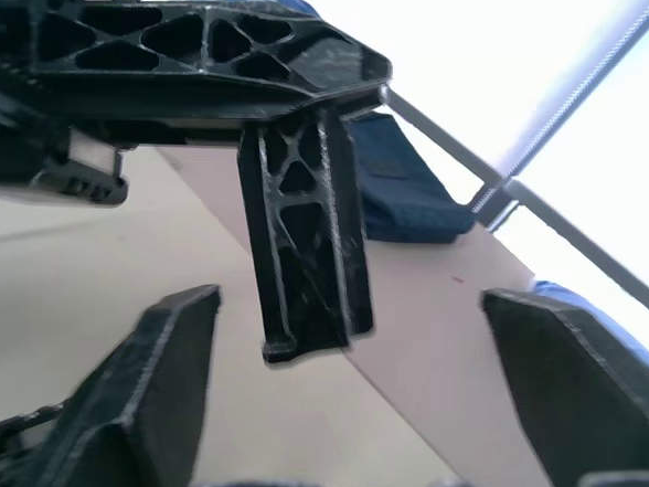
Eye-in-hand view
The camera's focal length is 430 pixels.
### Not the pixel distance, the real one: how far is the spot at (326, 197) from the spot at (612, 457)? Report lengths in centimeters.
6.7

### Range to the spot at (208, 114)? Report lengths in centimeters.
9.2

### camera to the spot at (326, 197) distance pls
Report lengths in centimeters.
9.4

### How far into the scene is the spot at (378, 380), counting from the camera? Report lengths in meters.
0.350

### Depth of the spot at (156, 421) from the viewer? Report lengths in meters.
0.064

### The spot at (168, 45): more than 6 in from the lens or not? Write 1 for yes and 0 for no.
0

